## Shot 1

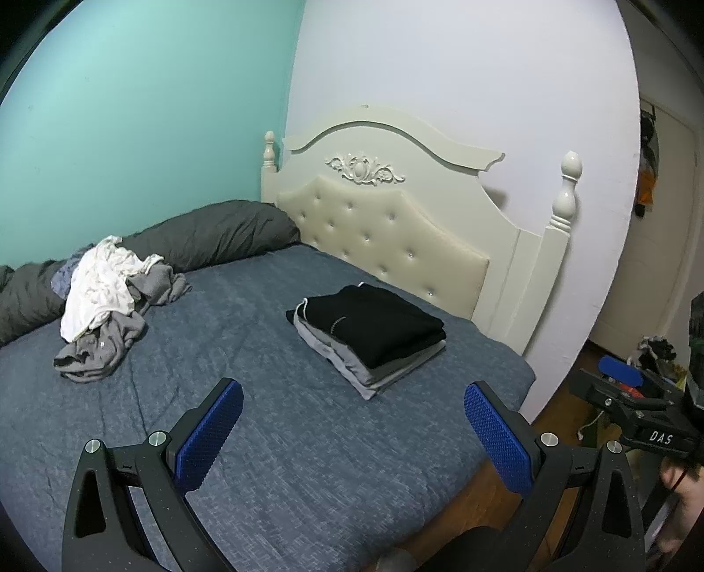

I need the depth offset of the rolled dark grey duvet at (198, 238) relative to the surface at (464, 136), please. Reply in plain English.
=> That's about 25.7 cm.
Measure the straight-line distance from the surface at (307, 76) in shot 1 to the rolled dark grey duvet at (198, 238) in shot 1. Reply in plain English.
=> Looks like 100.6 cm.
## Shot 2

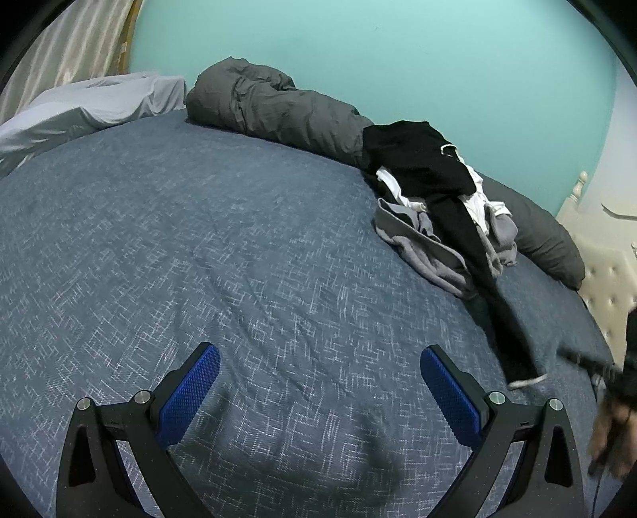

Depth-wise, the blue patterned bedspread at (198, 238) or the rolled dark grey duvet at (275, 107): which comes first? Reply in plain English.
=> The blue patterned bedspread sits closer.
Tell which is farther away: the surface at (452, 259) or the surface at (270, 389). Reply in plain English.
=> The surface at (452, 259) is more distant.
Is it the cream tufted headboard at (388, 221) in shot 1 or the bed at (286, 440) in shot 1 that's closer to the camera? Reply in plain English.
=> The nearer one is the bed.
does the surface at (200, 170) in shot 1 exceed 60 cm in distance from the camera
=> Yes
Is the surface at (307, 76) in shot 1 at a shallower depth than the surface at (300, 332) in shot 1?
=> No
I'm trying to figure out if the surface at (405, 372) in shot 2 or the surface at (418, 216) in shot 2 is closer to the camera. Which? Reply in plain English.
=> The surface at (405, 372) in shot 2 is closer to the camera.
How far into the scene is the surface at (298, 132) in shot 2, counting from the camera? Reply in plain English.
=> Maybe 60.1 cm.
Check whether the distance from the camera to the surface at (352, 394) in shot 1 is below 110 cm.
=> Yes
